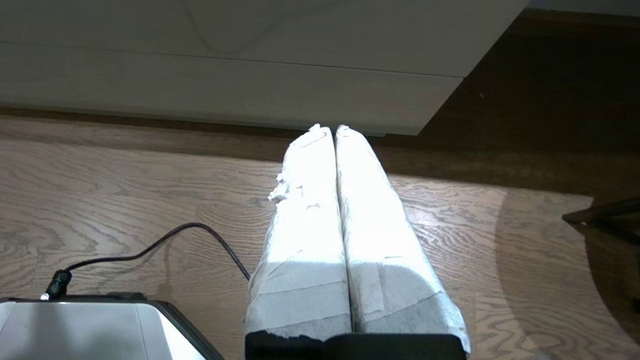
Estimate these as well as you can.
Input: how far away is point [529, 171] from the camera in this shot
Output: 92.8cm
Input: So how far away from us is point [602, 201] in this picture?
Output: 92.6cm
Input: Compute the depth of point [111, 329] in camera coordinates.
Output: 57.2cm
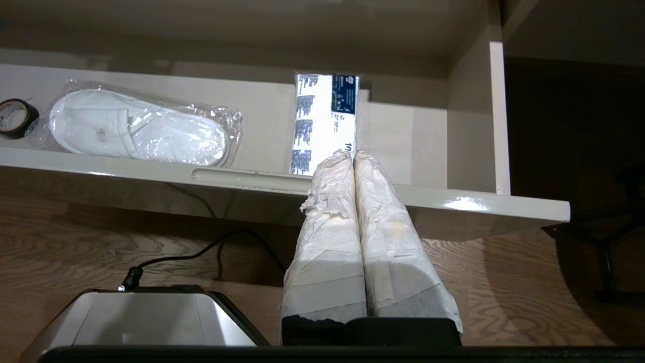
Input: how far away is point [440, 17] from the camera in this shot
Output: 45.8cm
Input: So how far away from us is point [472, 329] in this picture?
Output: 80.2cm
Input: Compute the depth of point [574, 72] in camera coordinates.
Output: 100.0cm
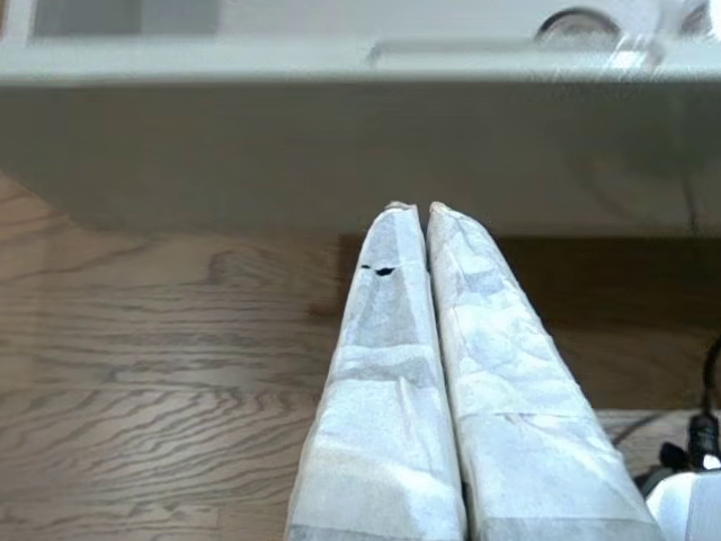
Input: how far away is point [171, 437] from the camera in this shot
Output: 87.1cm
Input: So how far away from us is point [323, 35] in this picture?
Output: 54.9cm
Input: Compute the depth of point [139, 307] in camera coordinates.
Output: 91.3cm
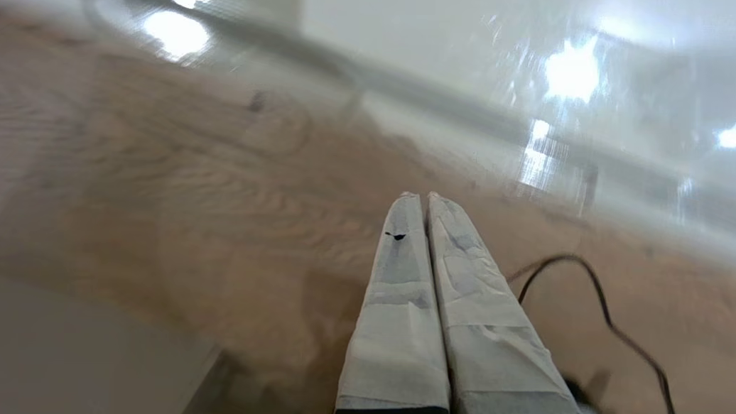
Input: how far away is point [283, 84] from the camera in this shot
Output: 82.6cm
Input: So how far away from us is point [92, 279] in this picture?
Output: 95.8cm
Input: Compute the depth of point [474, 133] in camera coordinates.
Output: 82.4cm
